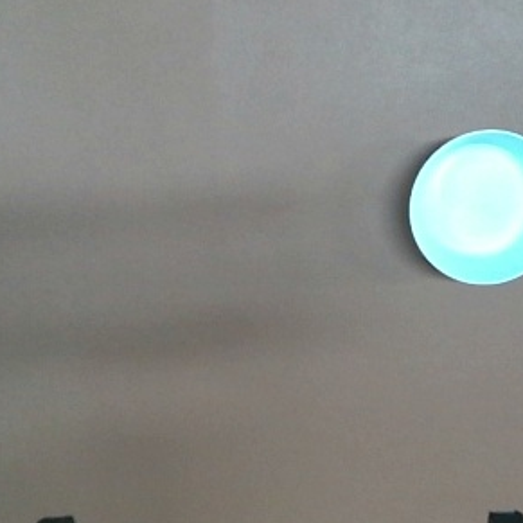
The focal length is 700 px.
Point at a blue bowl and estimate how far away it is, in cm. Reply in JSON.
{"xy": [487, 198], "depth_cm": 57.6}
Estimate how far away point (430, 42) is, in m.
0.546
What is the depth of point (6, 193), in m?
0.582
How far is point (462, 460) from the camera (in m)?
0.633
